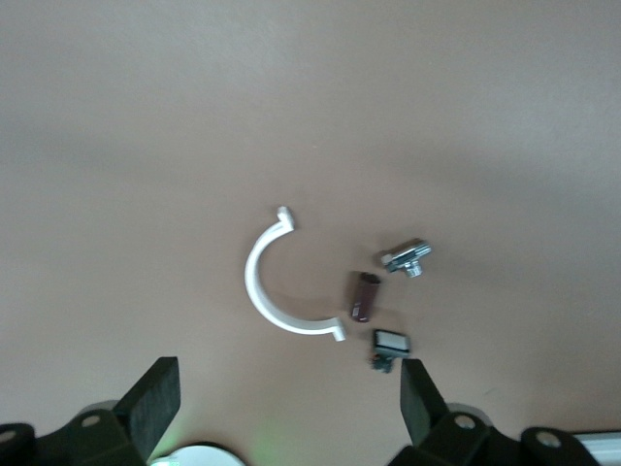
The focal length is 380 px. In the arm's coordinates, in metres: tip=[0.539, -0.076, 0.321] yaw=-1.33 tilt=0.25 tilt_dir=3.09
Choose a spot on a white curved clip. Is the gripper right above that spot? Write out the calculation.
White curved clip: at (298, 325)
Where the gripper would land: (323, 203)
Offset right in the image ~ -0.036 m
Offset up in the image ~ -0.170 m
Image right, in the arm's axes = (cos(yaw), sin(yaw)) = (cos(-1.33), sin(-1.33)) = (0.238, -0.971)
Image up, in the arm's axes = (-sin(yaw), cos(yaw)) = (0.971, 0.238)
Move = offset right * image right + offset up * image up = -0.036 * (0.238, -0.971) + (-0.170) * (0.971, 0.238) = (-0.174, -0.006) m
New position = tip + move = (0.539, -0.076) + (-0.174, -0.006) = (0.365, -0.082) m
Distance to move = sqrt((-0.174)**2 + (-0.006)**2) = 0.174 m
Lined up (within 0.02 m)? 0.174 >= 0.02, so no
